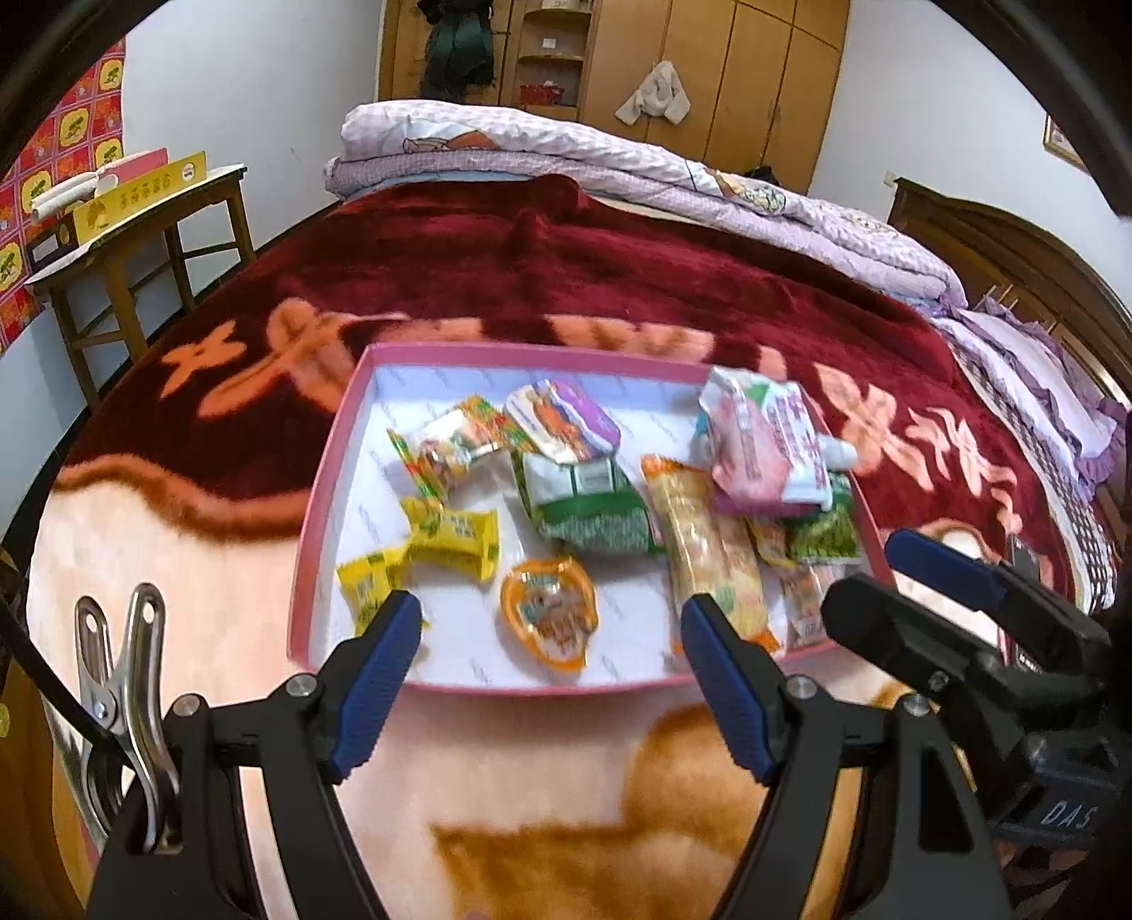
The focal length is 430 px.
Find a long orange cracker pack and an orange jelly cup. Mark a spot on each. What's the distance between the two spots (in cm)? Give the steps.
Long orange cracker pack: at (712, 556), depth ~ 17.6 cm
Orange jelly cup: at (549, 613), depth ~ 16.0 cm
Gap across the image ~ 7.3 cm
Depth gap = 17.6 - 16.0 = 1.6 cm
Total distance = sqrt(gap across the image**2 + depth gap**2) = sqrt(7.3**2 + 1.6**2) = 7.5 cm
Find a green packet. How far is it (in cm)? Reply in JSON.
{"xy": [591, 510], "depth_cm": 17.2}
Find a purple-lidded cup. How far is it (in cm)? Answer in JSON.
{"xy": [567, 422], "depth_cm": 22.0}
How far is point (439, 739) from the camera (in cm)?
13.9
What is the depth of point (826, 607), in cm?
9.0
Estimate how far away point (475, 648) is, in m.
0.16
